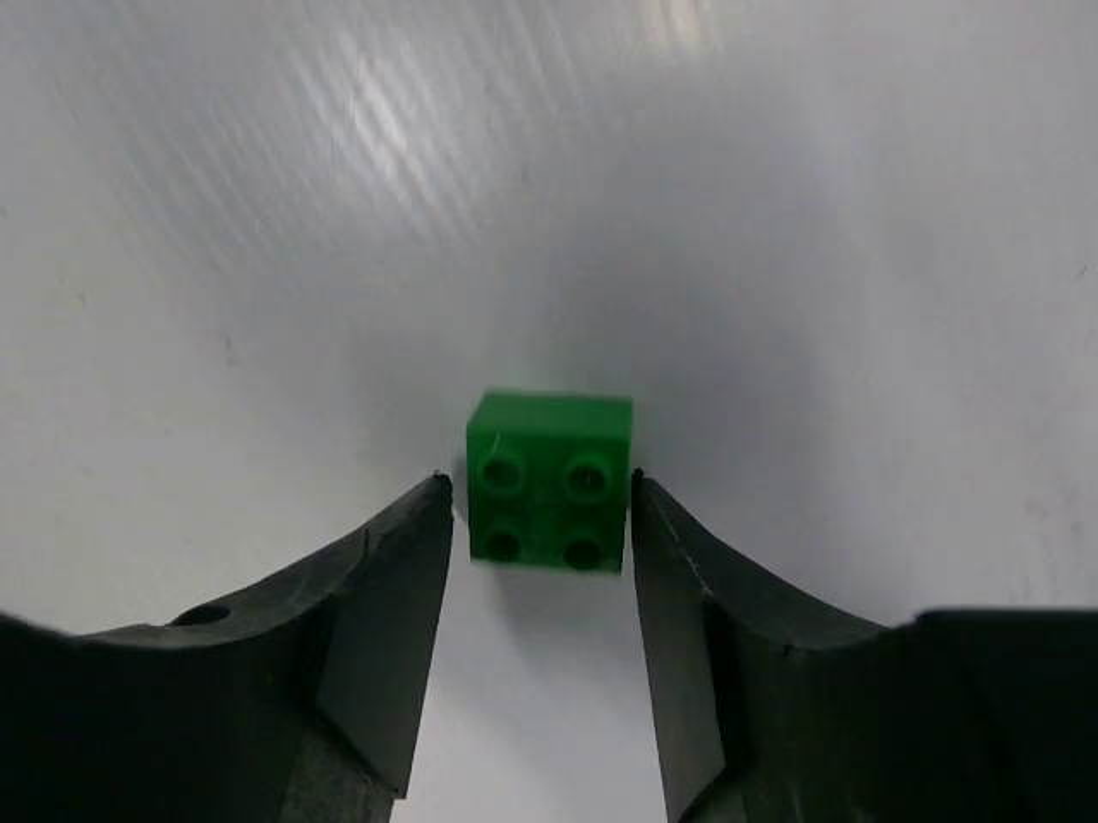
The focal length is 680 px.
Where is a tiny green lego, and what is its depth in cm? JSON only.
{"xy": [546, 455], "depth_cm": 12.6}
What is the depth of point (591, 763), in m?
0.181
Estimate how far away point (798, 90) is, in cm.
11.4
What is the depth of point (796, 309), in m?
0.128
